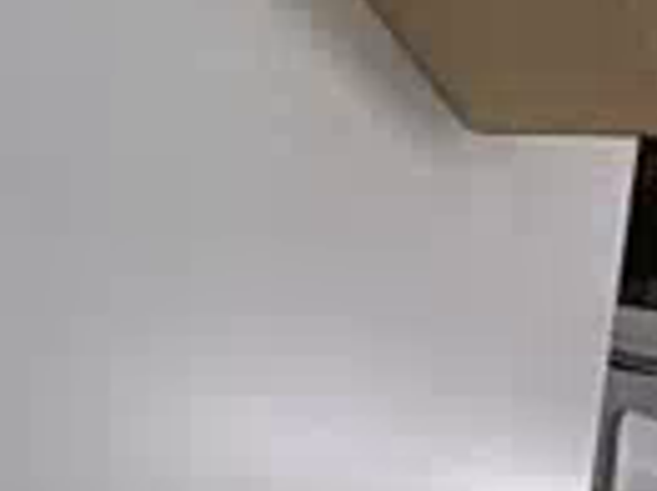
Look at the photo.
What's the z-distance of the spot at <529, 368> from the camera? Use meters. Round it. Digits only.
0.61
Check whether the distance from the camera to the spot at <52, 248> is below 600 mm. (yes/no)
Yes
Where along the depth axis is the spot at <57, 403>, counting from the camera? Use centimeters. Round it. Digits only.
32
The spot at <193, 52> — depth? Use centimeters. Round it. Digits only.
36
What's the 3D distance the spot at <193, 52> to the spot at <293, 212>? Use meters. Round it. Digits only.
0.07
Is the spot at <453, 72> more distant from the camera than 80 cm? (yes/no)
No
